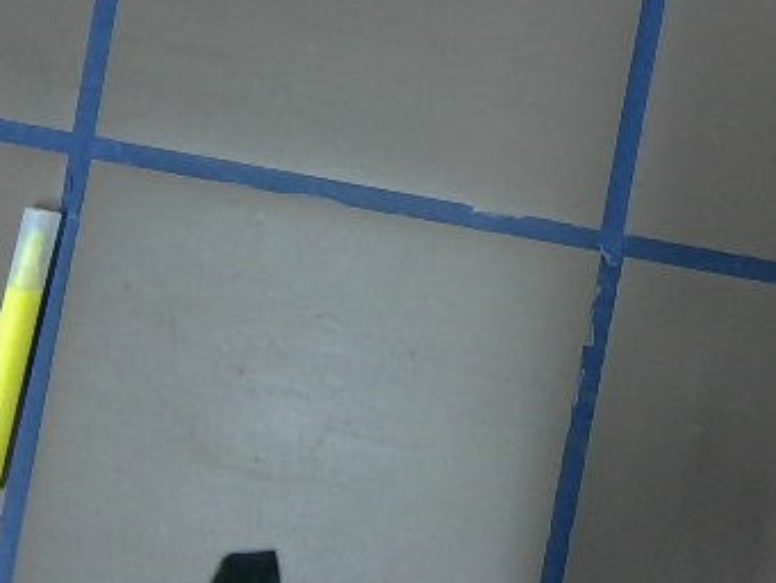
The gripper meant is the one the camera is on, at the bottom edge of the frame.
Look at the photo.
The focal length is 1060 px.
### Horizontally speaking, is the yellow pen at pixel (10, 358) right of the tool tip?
no

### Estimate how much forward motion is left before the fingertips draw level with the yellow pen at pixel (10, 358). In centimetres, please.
29.6 centimetres more.

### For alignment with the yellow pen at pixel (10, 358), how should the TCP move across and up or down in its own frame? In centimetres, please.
Move the gripper 23.6 centimetres to the left and 5.0 centimetres down.

